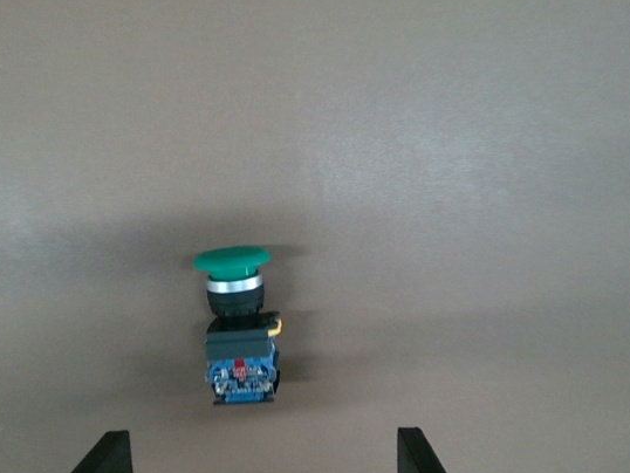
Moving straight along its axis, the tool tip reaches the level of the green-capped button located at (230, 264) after 6.8 cm.
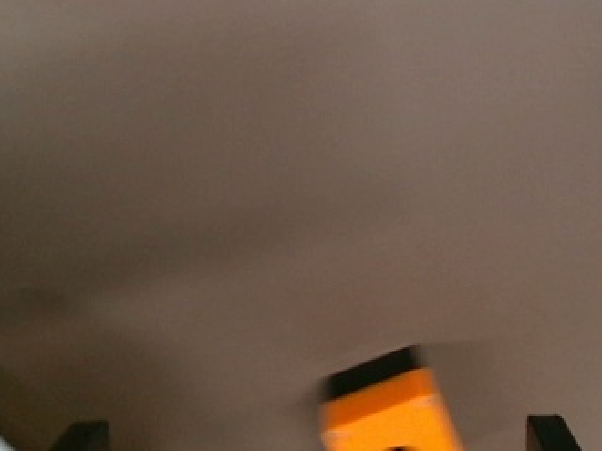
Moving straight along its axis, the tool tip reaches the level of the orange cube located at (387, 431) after 27.5 cm.
